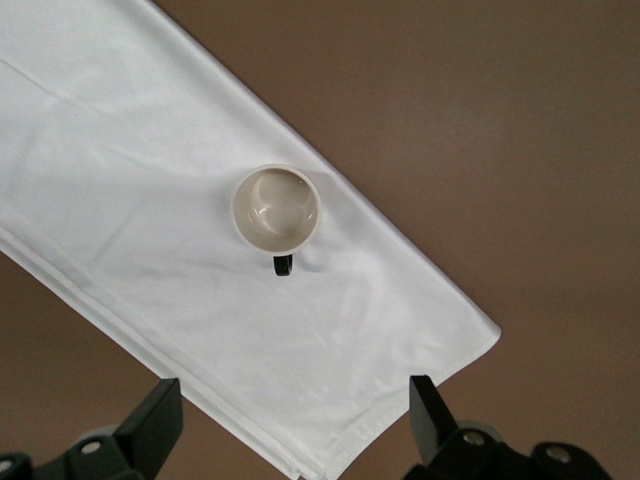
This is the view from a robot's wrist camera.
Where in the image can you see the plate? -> plate not visible
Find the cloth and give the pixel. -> [151, 200]
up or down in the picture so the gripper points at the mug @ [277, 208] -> up
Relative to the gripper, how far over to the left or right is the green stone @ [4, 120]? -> green stone not visible
